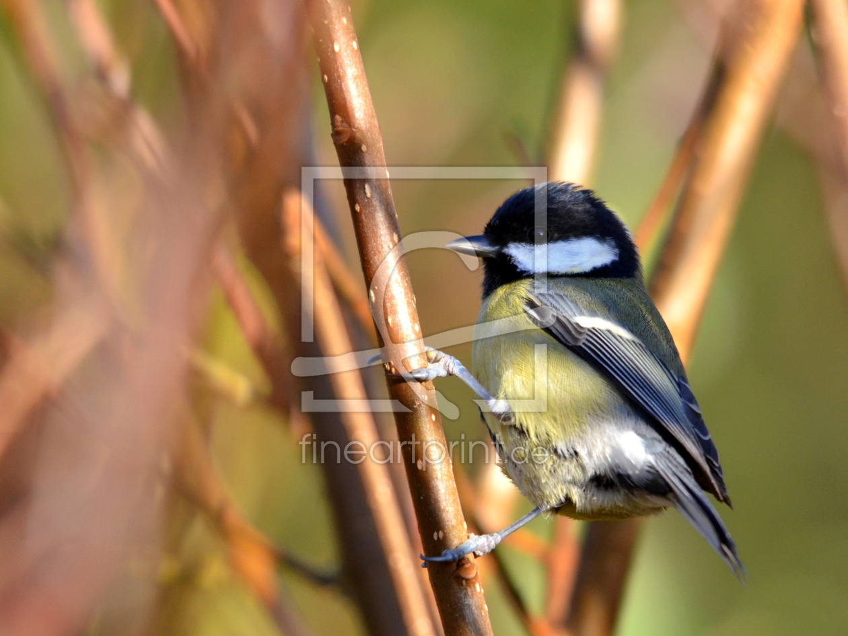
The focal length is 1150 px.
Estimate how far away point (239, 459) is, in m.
0.351
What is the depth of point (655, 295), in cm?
33.3
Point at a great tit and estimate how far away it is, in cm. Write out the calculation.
Location: (581, 372)
Edges: (513, 196), (740, 576)
Apparent span = sqrt((740 - 513)^2 + (576 - 196)^2) = 443 px
Physical span: about 11.5 cm
Depth = focal length * physical span / apparent span = 1150 * 11.5 / 443 = 29.9 cm
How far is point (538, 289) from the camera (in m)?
0.319
